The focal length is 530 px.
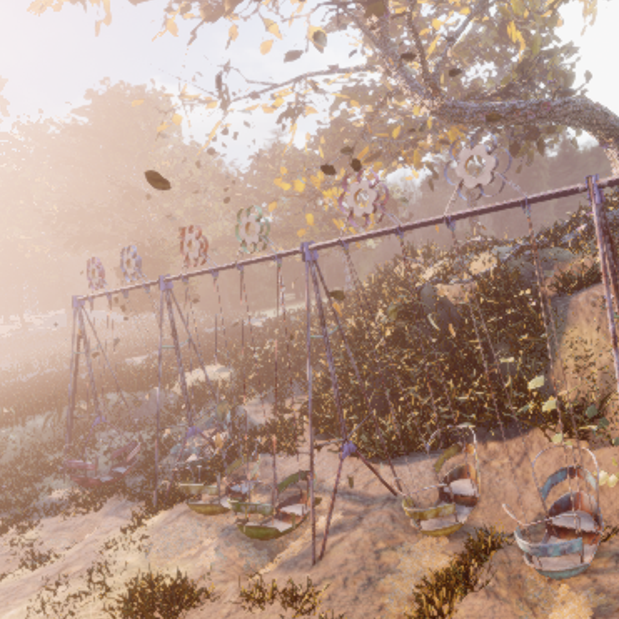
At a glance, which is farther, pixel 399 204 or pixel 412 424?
pixel 399 204

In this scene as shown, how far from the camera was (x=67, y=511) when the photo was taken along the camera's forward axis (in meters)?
17.4

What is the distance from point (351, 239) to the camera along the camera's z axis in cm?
1075

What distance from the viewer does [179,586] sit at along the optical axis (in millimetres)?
11160

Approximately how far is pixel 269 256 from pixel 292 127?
1764cm

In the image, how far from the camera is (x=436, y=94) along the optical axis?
1938cm

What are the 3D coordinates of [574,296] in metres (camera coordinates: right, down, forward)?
(8.34, -0.47, 16.25)

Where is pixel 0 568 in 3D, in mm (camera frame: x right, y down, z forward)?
(-7567, 6252, 14771)

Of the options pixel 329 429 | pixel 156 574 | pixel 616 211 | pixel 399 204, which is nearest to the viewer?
pixel 156 574

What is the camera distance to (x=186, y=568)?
1244 centimetres

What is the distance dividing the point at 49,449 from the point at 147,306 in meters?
24.2

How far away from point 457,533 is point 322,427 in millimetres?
7288

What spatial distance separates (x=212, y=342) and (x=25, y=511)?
77.3 feet

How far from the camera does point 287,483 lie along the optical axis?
542 inches

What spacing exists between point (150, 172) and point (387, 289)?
68.9ft

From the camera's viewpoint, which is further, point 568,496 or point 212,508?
point 212,508

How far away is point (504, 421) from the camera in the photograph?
15.0 meters

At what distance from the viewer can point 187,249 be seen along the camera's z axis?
14796mm

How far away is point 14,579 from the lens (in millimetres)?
13568

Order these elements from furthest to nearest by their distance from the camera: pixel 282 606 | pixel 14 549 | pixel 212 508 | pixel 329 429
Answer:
pixel 329 429, pixel 14 549, pixel 212 508, pixel 282 606

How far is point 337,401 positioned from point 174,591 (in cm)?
462

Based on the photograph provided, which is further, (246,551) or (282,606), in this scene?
(246,551)

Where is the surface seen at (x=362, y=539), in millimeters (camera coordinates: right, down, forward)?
(1164, 4652, 11701)
